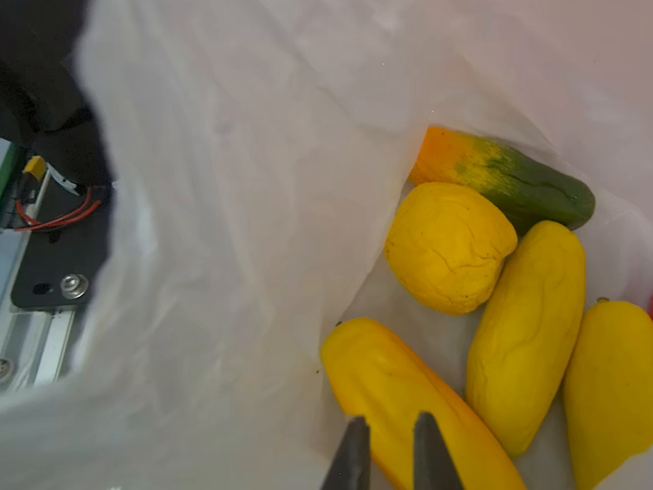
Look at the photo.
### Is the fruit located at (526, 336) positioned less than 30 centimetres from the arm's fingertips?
yes

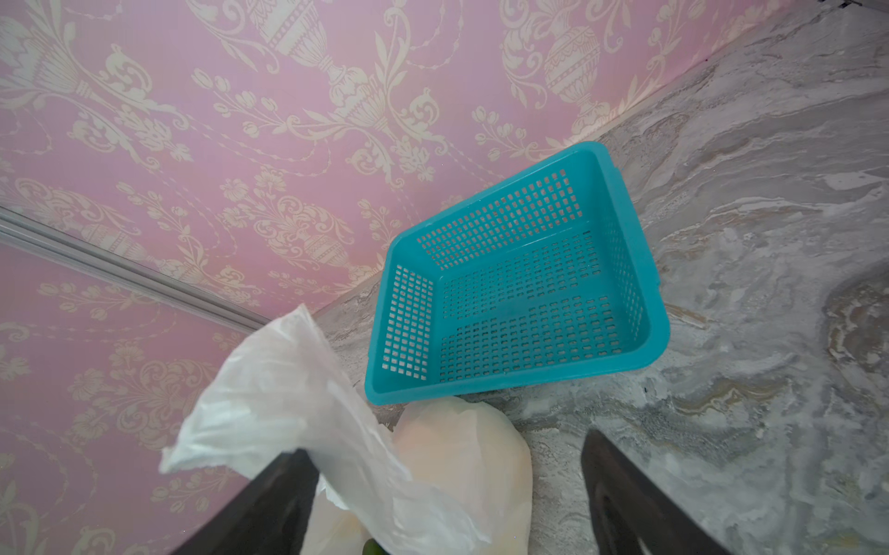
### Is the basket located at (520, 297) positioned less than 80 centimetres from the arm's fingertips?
yes

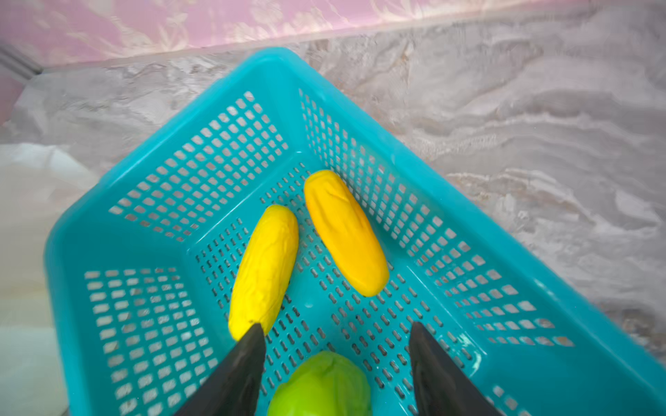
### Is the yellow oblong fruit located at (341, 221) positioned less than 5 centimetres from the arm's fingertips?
no

